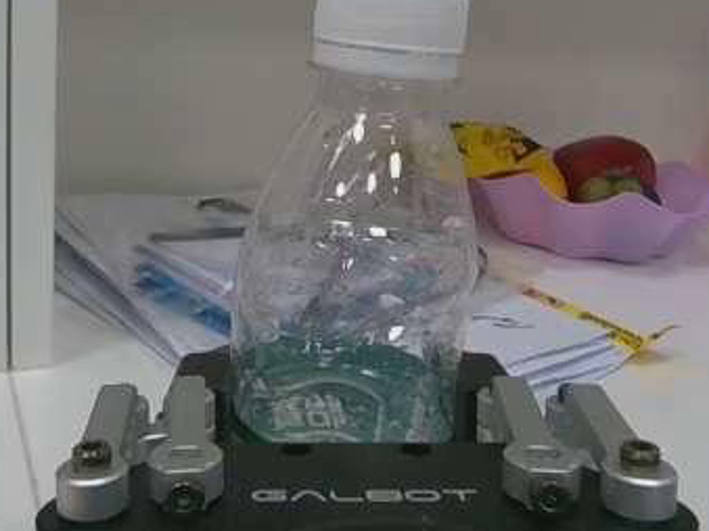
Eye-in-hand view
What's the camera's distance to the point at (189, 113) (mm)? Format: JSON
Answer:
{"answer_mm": 609}
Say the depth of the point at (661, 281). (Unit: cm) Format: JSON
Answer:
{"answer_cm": 59.4}
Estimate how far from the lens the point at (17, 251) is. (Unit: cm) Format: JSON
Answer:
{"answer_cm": 34.8}
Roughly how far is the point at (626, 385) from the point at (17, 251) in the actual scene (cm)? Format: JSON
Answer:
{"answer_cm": 29.9}
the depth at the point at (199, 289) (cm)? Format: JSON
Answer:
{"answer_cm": 39.4}
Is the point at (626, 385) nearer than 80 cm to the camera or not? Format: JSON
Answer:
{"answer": true}
